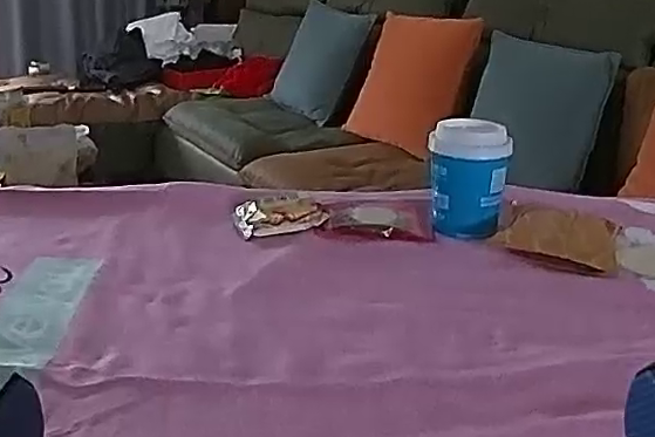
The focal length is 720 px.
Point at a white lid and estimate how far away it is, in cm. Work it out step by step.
Location: (470, 137)
Edge pixels: (429, 137), (511, 140)
Size in pixels = √((511 - 429)² + (140 - 137)²) = 82 px
True size ≈ 5.8 cm
Distance = focal length × true size / size in pixels = 720 × 5.8 / 82 = 50.9 cm
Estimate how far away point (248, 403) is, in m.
0.304
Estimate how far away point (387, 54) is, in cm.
215.6
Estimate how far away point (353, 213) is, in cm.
53.1
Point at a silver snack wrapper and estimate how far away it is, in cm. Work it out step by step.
Location: (274, 214)
Edge pixels: (235, 222), (330, 213)
Size in pixels = √((330 - 235)² + (222 - 213)²) = 95 px
True size ≈ 6.9 cm
Distance = focal length × true size / size in pixels = 720 × 6.9 / 95 = 52.3 cm
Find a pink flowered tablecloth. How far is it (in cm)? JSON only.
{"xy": [382, 423], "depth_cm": 29.2}
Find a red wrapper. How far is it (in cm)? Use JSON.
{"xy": [374, 223], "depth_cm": 51.7}
